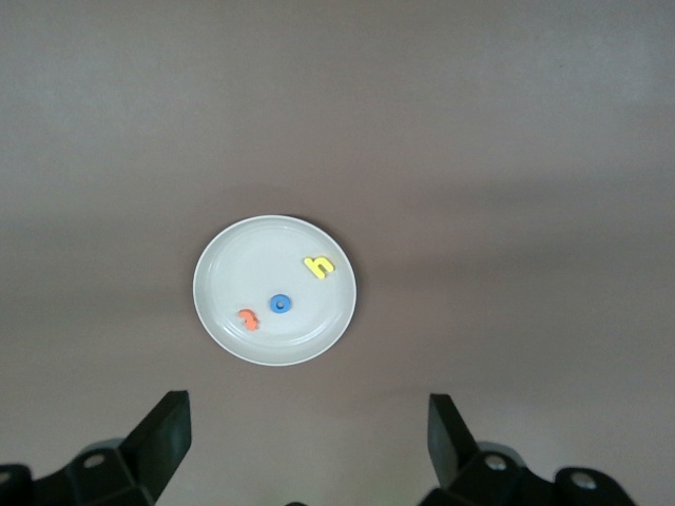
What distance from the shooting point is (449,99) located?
461mm

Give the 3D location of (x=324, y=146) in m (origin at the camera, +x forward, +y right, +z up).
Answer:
(0.472, -0.018, 0.126)

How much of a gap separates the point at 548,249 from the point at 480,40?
0.868 feet

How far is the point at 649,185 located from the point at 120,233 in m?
0.65

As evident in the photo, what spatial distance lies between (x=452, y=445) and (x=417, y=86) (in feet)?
1.38

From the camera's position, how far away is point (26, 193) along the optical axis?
478mm

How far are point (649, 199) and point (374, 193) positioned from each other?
0.34 m

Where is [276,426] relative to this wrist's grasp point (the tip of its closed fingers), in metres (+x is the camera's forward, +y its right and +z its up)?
(0.422, -0.080, -0.188)

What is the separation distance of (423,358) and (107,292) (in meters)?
0.42

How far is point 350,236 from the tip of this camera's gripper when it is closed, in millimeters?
352

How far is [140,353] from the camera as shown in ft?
1.79

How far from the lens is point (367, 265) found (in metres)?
0.52

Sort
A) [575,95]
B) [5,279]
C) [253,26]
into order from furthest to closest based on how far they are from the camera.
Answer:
[5,279]
[575,95]
[253,26]

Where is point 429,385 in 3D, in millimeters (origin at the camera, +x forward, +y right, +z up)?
(571, 126, -183)

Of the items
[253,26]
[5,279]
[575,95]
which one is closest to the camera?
[253,26]

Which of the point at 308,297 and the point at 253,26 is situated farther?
the point at 308,297

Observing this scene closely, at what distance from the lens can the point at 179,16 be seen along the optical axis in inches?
16.87

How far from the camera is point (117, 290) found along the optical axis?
20.37 inches

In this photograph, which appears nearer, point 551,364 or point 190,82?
point 190,82

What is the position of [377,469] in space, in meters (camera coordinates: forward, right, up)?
(0.613, 0.056, -0.325)

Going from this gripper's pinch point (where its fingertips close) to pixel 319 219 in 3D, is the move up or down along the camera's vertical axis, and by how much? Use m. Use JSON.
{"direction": "up", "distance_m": 0.102}

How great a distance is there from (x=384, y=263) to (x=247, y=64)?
0.28 metres

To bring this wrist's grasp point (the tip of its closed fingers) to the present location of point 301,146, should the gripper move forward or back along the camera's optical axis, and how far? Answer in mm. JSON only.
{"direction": "forward", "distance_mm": 308}

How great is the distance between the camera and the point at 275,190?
48.6cm

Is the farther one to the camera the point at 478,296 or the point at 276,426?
the point at 276,426

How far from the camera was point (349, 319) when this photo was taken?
51.4 centimetres

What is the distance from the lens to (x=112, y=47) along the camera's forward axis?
0.43 metres
